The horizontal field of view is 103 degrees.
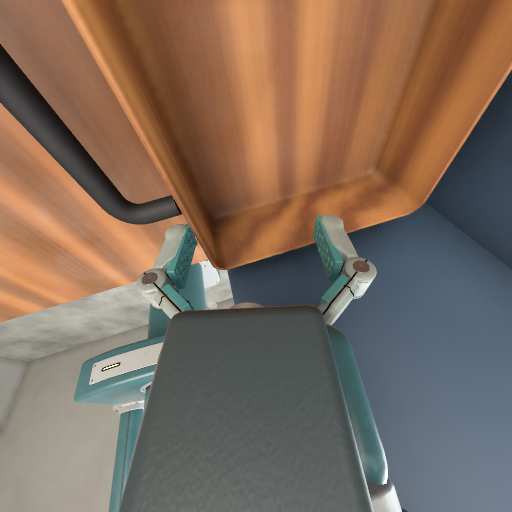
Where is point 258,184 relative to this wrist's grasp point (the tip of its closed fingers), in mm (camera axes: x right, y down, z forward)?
(3, -42, 46)

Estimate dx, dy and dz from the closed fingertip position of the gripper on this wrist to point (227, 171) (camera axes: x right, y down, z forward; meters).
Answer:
(-0.020, -0.047, 0.031)

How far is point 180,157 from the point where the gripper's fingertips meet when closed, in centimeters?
6.5

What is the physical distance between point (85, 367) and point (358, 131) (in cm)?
63.6

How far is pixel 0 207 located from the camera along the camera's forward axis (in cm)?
14.1

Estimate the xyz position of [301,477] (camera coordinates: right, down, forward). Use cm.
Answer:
(0.6, 2.8, 2.5)

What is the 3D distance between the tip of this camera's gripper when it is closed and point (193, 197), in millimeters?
45

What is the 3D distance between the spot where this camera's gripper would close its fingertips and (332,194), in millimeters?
95

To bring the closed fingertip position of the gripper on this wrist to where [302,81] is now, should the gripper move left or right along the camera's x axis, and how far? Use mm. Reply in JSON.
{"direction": "right", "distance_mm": 29}

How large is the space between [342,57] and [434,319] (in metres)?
0.17

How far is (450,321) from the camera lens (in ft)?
0.41

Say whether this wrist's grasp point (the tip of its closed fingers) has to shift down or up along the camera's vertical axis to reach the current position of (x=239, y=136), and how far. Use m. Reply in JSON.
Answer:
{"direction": "up", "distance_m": 0.063}

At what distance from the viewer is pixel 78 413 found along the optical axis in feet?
5.21

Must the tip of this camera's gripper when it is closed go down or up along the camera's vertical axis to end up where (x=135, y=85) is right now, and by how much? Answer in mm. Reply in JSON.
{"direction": "up", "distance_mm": 49}

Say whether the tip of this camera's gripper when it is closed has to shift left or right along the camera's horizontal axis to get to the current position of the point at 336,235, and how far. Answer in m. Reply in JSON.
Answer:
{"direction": "right", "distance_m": 0.041}

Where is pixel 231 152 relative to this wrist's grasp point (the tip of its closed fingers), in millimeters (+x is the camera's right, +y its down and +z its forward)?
(-16, -56, 21)

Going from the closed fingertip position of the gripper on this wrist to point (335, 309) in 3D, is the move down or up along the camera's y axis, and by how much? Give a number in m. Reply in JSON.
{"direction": "down", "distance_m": 0.036}

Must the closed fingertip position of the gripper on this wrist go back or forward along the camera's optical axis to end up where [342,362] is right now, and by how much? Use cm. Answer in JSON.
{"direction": "back", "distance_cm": 6.7}

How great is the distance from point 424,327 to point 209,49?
0.20 meters

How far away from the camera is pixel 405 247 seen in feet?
0.53
